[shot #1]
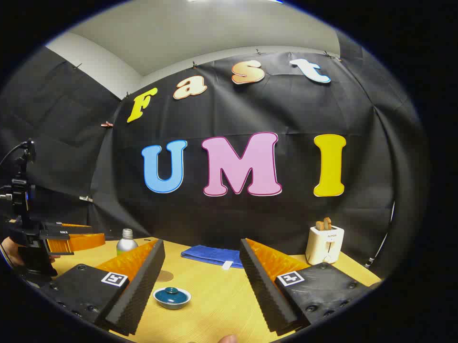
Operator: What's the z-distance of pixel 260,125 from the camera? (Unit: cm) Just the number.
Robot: 71.8
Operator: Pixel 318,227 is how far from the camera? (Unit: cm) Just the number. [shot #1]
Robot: 50.5
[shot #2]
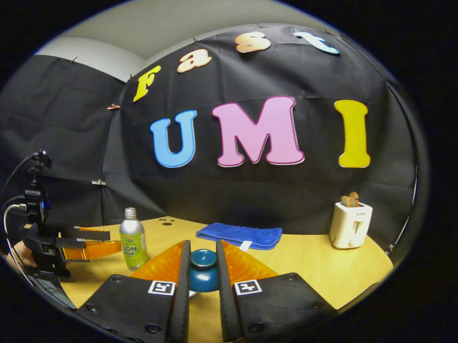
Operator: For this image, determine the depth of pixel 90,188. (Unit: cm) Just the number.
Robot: 78.7
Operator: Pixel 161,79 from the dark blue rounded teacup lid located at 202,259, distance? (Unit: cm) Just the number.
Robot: 129.8
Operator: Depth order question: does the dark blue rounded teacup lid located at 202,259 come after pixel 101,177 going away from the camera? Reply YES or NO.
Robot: NO
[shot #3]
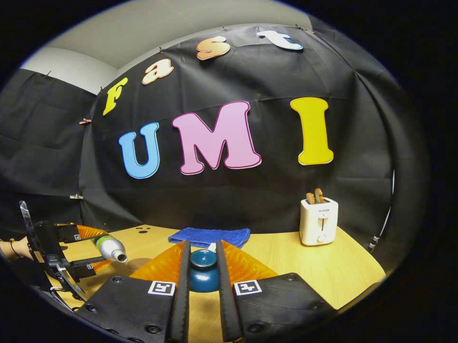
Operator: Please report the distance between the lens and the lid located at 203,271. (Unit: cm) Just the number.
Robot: 8.9
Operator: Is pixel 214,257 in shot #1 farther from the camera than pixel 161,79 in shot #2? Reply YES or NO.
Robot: NO
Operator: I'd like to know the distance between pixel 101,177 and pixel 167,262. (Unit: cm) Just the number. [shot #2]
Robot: 126.1
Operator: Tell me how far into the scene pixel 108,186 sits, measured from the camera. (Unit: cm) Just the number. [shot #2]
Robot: 89.8
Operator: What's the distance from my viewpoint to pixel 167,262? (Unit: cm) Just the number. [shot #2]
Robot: 8.6
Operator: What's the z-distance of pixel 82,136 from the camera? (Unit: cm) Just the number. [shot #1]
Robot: 81.8
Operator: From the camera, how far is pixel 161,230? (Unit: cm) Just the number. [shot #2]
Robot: 64.1
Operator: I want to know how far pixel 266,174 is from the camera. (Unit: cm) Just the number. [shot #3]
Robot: 59.9
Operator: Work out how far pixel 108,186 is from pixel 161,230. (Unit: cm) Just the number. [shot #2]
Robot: 67.9
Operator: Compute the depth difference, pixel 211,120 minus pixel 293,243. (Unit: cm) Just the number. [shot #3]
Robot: 18.5
